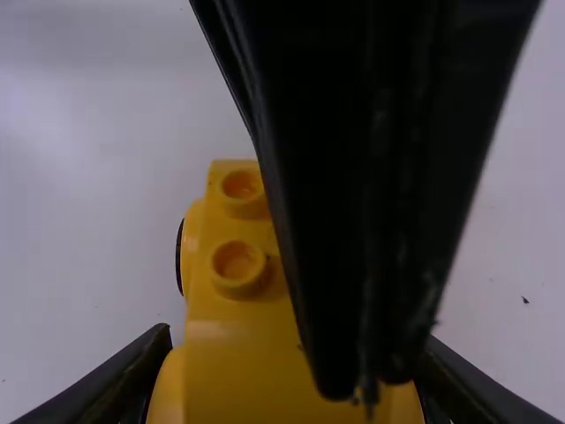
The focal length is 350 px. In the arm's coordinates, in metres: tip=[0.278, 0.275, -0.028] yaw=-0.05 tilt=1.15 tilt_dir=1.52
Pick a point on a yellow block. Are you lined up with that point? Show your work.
Yellow block: at (240, 370)
Going straight down, the gripper lands at: (286, 343)
Gap right in the picture ≈ -0.008 m
Gap up in the picture ≈ -0.016 m
Picture right, in the arm's axes = (cos(yaw), sin(yaw)) = (cos(-0.05), sin(-0.05)) = (0.999, -0.050)
Picture up, in the arm's axes = (-sin(yaw), cos(yaw)) = (0.050, 0.999)
Move = gap right · picture right + gap up · picture up = -0.008 · (0.999, -0.050) + (-0.016) · (0.050, 0.999) = (-0.009, -0.016) m
Goal = tip + move = (0.278, 0.275) + (-0.009, -0.016) = (0.269, 0.259) m
Distance to move = √((-0.009)² + (-0.016)²) = 0.018 m
Lined up (within 0.02 m)? 0.018 < 0.02, so yes
